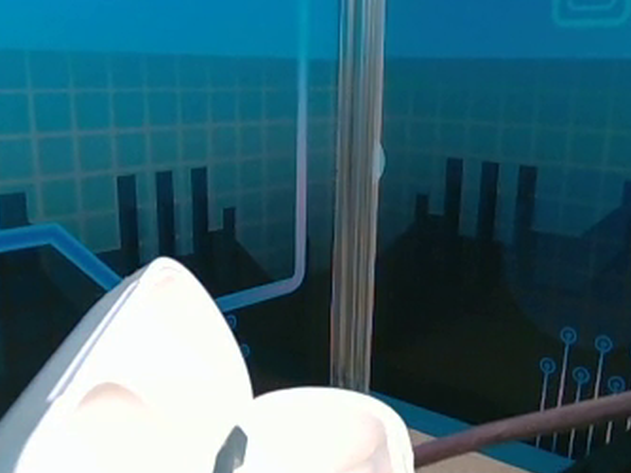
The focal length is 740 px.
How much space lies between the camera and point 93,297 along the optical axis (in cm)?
65.9

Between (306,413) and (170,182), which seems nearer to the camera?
(306,413)

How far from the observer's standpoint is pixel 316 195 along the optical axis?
87.3 centimetres

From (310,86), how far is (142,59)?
0.23 meters

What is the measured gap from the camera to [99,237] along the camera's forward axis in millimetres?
657

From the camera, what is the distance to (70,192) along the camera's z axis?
63.0cm

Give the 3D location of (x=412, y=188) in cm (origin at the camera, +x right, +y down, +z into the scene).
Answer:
(11.3, -5.5, 86.2)

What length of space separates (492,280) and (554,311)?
0.08 meters

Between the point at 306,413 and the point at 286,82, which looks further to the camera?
the point at 286,82

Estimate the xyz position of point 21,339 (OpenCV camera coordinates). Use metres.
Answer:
(-0.247, 0.087, 0.610)

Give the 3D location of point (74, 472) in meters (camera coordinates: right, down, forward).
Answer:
(-0.021, 0.020, 0.062)

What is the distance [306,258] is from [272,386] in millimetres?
158

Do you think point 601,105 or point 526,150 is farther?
point 526,150

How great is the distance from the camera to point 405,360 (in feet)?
2.98

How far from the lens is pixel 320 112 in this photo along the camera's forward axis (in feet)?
2.82

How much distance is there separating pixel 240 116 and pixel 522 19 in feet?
0.98

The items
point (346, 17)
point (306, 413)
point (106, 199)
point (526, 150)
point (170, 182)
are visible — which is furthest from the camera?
point (346, 17)

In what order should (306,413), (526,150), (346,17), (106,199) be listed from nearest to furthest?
(306,413) < (106,199) < (526,150) < (346,17)

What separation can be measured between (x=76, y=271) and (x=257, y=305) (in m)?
0.24

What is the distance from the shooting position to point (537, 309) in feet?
2.57

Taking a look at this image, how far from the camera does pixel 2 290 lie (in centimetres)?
59.2

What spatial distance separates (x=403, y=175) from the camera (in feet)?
2.85

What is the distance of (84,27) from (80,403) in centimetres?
60.9
